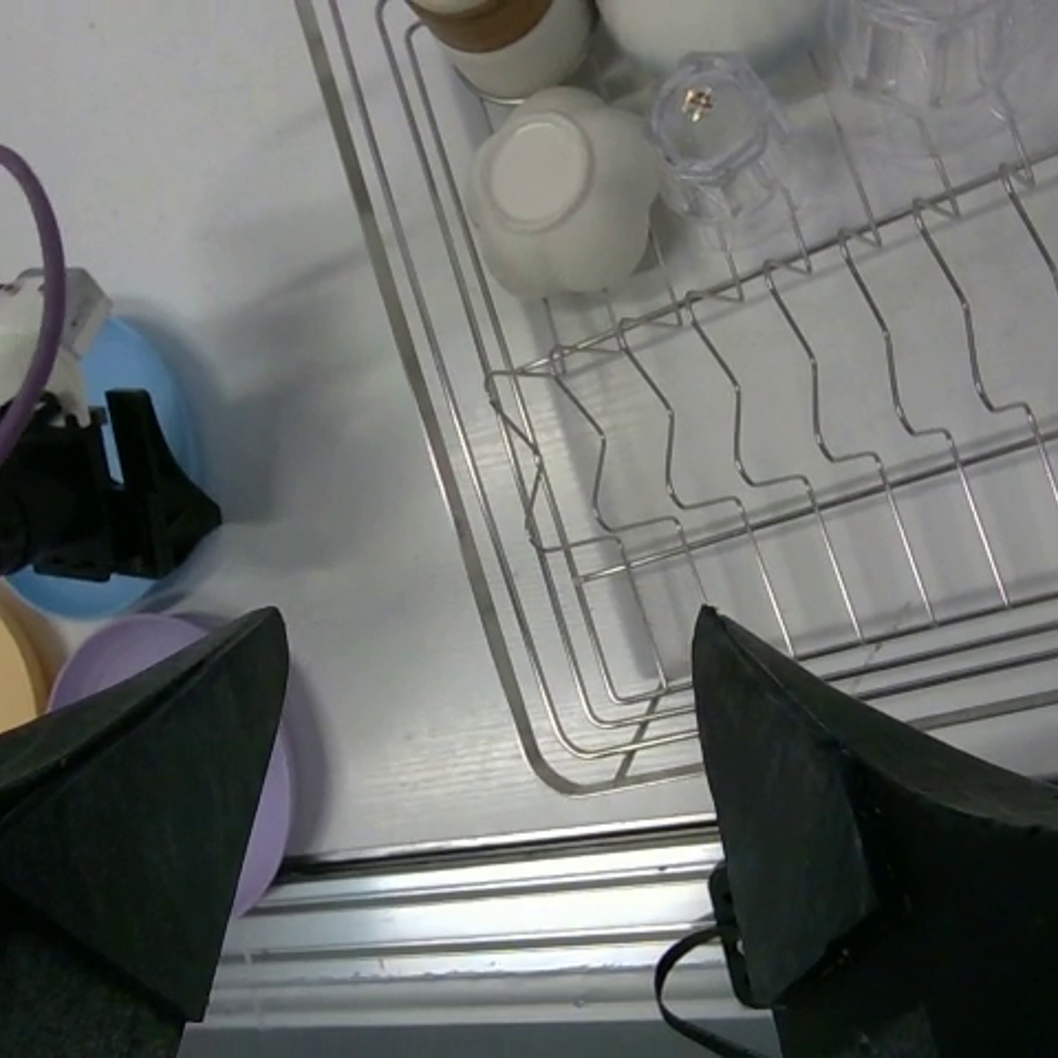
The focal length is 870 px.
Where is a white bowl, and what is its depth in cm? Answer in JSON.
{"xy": [565, 186], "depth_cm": 37.7}
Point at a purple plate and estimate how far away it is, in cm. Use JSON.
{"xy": [137, 640], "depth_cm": 56.5}
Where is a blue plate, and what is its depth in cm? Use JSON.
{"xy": [117, 362], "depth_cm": 55.6}
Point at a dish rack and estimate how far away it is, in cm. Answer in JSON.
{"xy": [898, 430], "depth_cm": 39.0}
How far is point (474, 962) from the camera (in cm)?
48.3
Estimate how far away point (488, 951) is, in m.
0.480
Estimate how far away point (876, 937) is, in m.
0.072
